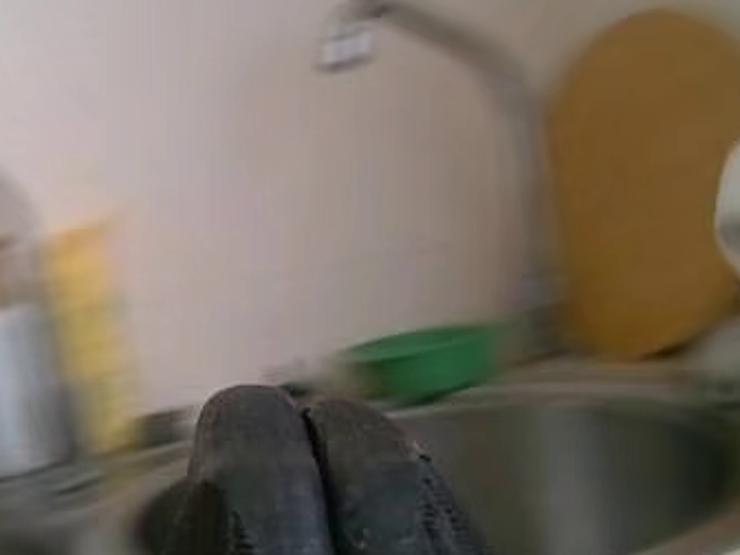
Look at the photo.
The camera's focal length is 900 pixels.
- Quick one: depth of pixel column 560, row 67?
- 887 mm
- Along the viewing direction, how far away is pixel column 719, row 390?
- 589 mm
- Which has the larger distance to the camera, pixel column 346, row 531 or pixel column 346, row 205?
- pixel column 346, row 205
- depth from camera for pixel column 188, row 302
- 760 mm
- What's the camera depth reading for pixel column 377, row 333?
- 830 mm
